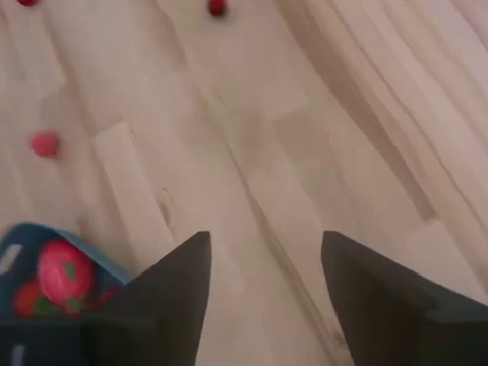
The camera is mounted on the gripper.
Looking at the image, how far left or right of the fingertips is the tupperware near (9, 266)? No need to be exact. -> Maybe 24 cm to the left.
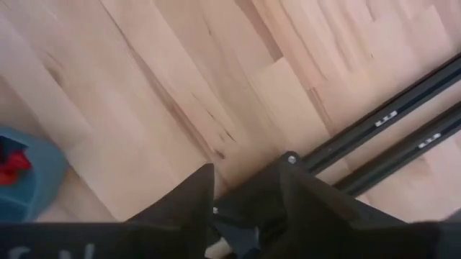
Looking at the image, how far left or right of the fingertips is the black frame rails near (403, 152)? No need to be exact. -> Maybe 20 cm to the right.
